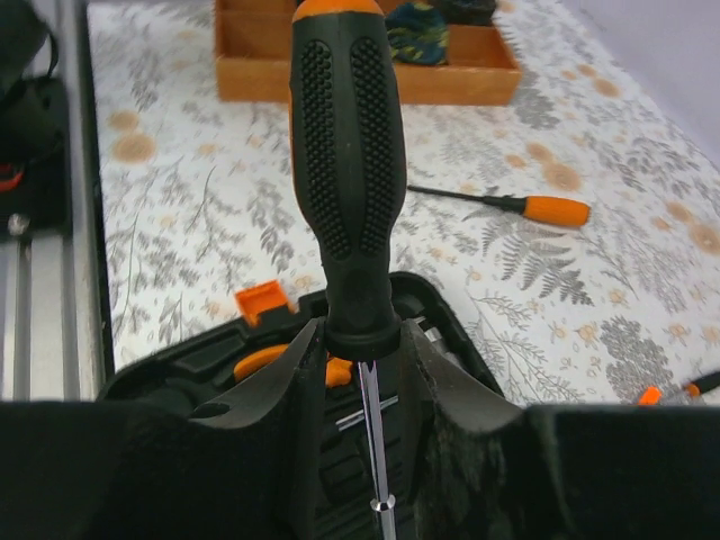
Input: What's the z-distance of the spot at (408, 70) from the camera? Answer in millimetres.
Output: about 478 millimeters
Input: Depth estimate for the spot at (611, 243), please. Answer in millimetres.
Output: about 454 millimeters
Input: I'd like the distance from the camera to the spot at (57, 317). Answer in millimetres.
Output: about 324 millimeters
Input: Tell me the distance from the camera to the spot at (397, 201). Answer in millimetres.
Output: about 115 millimeters
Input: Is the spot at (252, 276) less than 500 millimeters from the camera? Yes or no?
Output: yes
